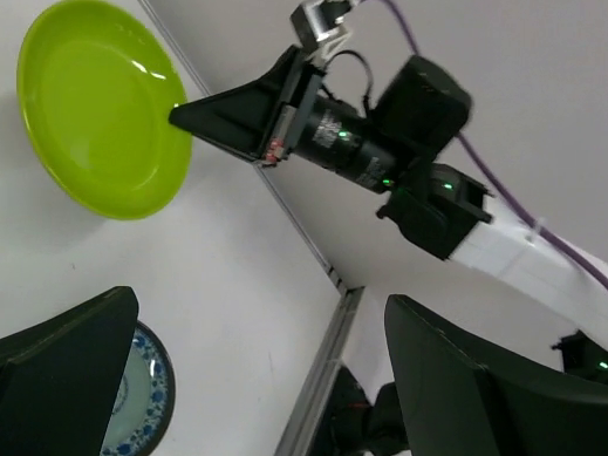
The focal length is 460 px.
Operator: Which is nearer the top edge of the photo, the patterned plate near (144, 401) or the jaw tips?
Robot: The jaw tips
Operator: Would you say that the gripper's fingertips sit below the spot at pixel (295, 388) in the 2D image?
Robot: Nope
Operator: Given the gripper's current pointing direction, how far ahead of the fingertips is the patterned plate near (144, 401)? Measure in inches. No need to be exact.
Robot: 4
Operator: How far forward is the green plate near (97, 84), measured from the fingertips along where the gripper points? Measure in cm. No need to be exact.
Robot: 22
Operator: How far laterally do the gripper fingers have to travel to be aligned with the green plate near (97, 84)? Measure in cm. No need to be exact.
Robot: 13 left
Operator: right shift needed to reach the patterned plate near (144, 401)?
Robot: Nope
